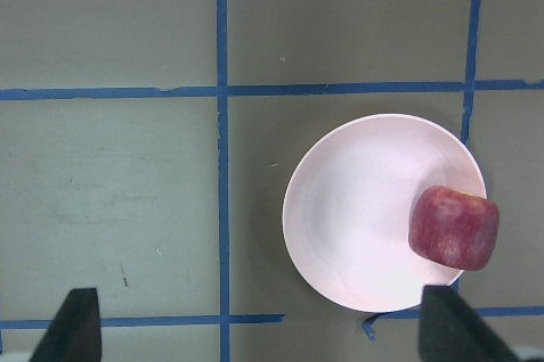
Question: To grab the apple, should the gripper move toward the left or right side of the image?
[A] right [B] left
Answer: A

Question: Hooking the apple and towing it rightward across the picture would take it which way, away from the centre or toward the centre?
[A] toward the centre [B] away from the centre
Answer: B

